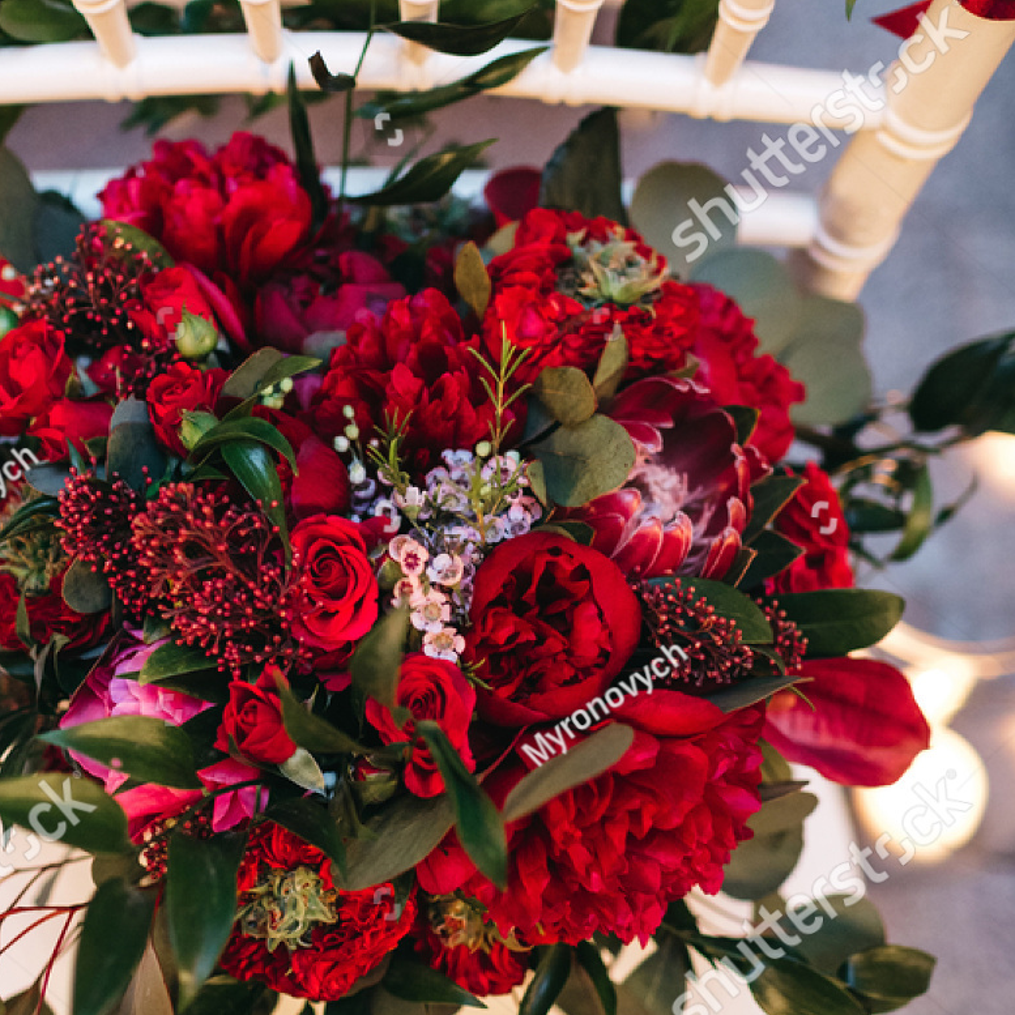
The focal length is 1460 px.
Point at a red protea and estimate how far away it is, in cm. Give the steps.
Pixel: (677, 485)
Opposite edges: (669, 572), (683, 378)
Size in pixels = sqrt((683 - 669)**2 + (572 - 378)**2) = 195 px
Real size ~ 5.8 cm
Depth = focal length * real size / size in pixels = 1460 * 5.8 / 195 = 43.4 cm
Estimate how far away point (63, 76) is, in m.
0.575
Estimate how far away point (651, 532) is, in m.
0.413
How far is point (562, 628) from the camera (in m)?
0.392
